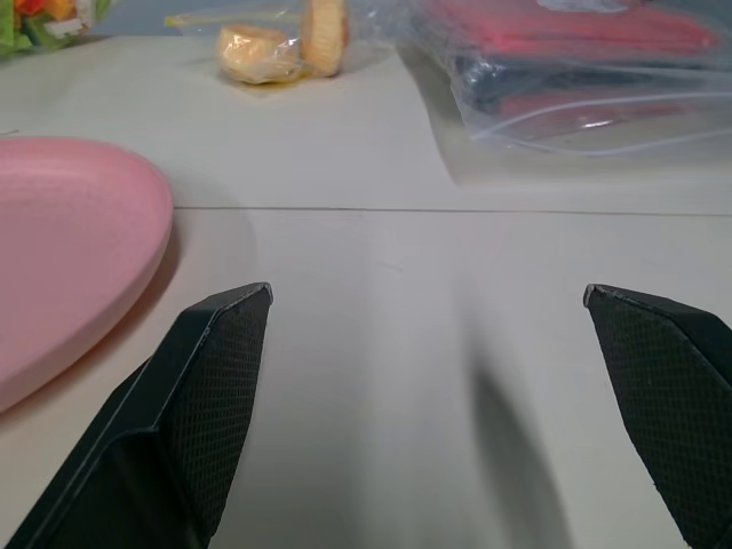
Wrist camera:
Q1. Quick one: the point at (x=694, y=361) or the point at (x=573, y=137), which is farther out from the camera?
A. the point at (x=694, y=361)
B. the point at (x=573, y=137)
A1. B.

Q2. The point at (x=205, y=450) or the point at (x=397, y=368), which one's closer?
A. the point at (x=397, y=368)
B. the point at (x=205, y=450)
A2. B.

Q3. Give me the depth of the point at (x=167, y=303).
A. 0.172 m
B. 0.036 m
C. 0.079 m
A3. A.

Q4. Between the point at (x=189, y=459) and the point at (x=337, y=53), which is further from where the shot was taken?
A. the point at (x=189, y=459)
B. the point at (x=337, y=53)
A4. B.

